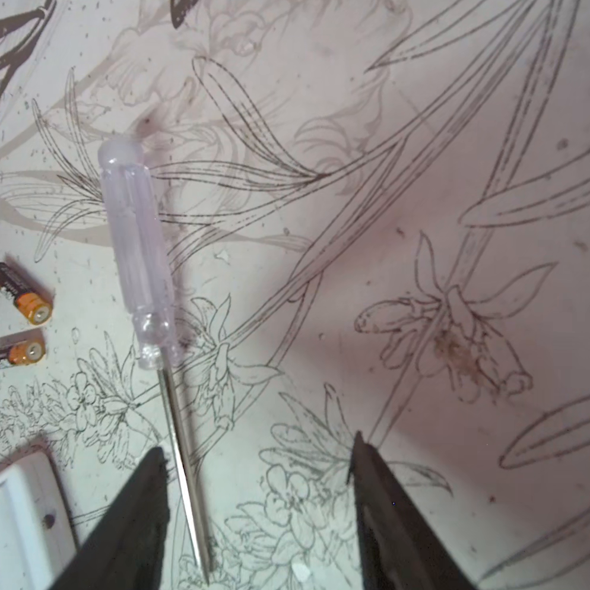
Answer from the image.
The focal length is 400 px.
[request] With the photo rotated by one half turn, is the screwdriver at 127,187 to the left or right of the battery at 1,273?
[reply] left
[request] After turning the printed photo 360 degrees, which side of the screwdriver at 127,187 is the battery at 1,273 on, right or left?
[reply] left
